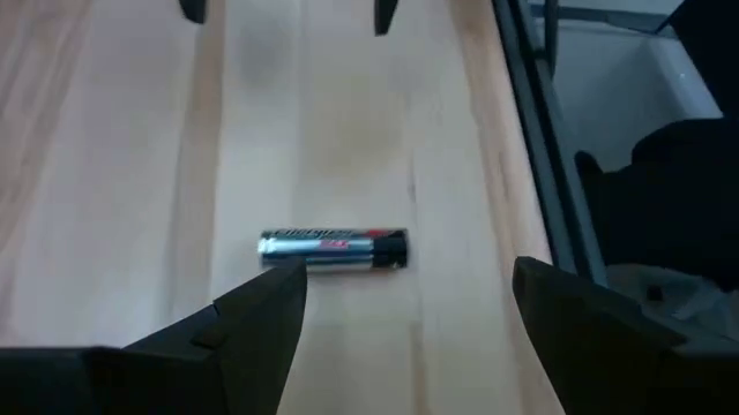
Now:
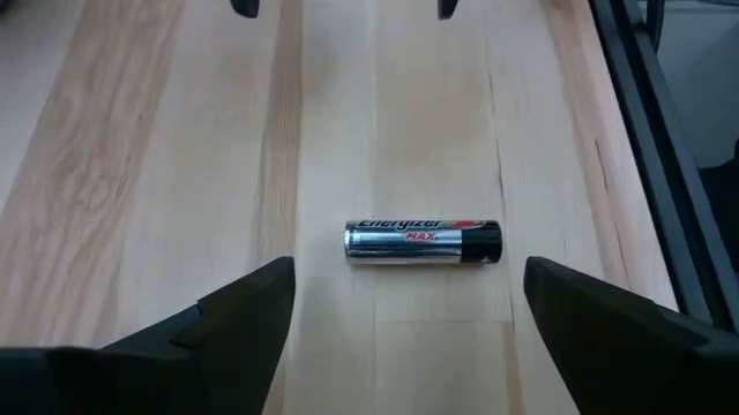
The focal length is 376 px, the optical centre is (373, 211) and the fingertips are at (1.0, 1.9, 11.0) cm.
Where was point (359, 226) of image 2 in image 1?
[275, 234]
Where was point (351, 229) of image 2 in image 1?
[267, 238]
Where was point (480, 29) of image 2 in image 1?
[400, 46]
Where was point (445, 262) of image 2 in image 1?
[356, 268]
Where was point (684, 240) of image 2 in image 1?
[569, 247]
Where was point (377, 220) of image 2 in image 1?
[292, 229]
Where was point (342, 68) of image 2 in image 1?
[265, 75]
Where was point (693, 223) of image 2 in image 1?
[576, 230]
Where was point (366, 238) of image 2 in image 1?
[282, 245]
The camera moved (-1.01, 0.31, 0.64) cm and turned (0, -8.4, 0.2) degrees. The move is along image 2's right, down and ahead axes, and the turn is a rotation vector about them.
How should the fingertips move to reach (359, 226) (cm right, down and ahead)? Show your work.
Match in image 1: (275, 234)
Lens distortion: small
Without the rotation = (275, 234) rotated by (0, 8.4, -0.2) degrees = (332, 234)
Shift in x = 332 - 359 = -27 px
Pixels from centre = 332 - 373 = -41 px
Depth = (focal length · move right - pixels from centre · move ahead) / shift = (376 · (-1.01) - (-41) · 0.64) / (-27) = (-379.76 - (-26.24)) / (-27) = -353.52 / (-27) = 13.1 cm
Right of the camera = (x - centre x) · depth / focal length = (359 - 373) · 13.1 / 376 = -0.5 cm
Down from the camera = (y - centre y) · depth / focal length = (226 - 211) · 13.1 / 376 = 0.5 cm
Offset = (right, down, depth) - fingertips = (-0.5, 0.5, 13.1) - (1.0, 1.9, 11.0) = (-1.5, -1.4, 2.1) cm
Between the fingers? no
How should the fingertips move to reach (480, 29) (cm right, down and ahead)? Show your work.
Match in image 1: (400, 46)
Lens distortion: small, but the shift is too small to rely on once the turn is undone
Depth ≈ 16.4 cm
Right of the camera = (x - centre x) · depth / focal length = (480 - 373) · 16.4 / 376 = 4.7 cm
Down from the camera = (y - centre y) · depth / focal length = (29 - 211) · 16.4 / 376 = -7.9 cm
Offset = (right, down, depth) - fingertips = (4.7, -7.9, 16.4) - (1.0, 1.9, 11.0) = (3.7, -9.8, 5.4) cm
Between the fingers? no
